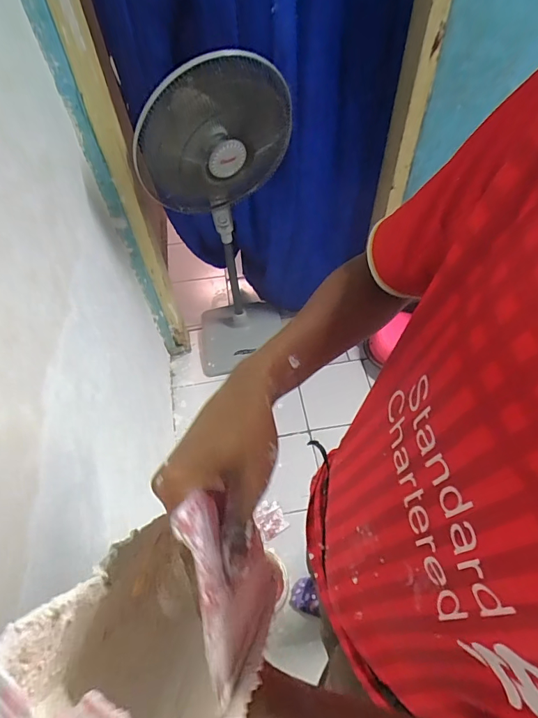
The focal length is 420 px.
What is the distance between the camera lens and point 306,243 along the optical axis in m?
1.773

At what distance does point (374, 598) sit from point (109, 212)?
4.026 feet

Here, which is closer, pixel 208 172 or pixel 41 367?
pixel 41 367

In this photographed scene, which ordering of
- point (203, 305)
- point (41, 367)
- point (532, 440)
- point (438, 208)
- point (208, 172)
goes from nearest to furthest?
point (532, 440)
point (438, 208)
point (41, 367)
point (208, 172)
point (203, 305)

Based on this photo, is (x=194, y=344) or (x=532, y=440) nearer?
(x=532, y=440)

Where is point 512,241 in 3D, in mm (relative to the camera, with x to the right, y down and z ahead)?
(135, -65, 235)

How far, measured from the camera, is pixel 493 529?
247mm

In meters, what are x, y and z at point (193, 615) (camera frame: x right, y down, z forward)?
(-0.064, 0.216, 0.358)

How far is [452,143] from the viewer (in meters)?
1.329

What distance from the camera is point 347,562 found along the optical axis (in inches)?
17.20

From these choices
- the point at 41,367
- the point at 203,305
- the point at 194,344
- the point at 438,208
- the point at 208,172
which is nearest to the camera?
the point at 438,208

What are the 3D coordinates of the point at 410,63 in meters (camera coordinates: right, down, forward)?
(0.354, -0.738, 1.059)

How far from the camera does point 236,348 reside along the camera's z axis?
1.838 metres

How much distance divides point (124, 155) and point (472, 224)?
3.936 feet

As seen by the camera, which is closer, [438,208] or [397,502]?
[438,208]

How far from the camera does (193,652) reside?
345 millimetres

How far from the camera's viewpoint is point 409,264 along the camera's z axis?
356mm

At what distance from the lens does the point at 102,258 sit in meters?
1.264

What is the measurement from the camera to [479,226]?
264mm

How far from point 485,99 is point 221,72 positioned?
2.717 ft

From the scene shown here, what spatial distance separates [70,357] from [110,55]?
2.422ft

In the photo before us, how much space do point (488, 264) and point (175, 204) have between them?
1.077 m

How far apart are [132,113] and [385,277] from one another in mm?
1149
